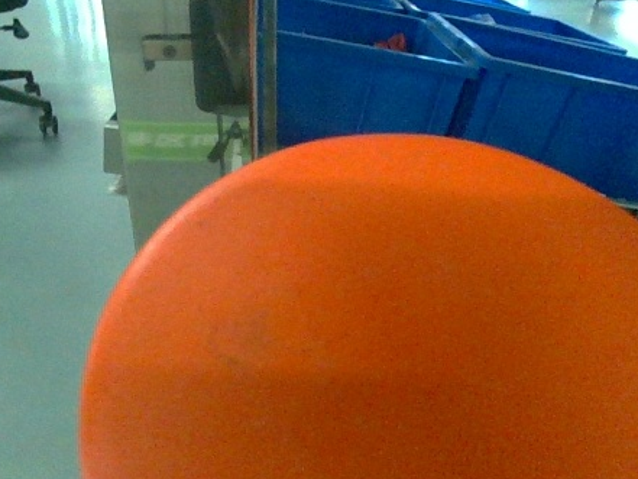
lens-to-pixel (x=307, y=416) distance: 0.065 meters
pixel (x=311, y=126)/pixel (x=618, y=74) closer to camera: pixel (x=311, y=126)
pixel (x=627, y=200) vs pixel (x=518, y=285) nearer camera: pixel (x=518, y=285)
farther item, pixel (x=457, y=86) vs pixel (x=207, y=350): pixel (x=457, y=86)
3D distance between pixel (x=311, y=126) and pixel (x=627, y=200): 0.532 meters
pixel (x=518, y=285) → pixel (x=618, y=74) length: 1.283 meters
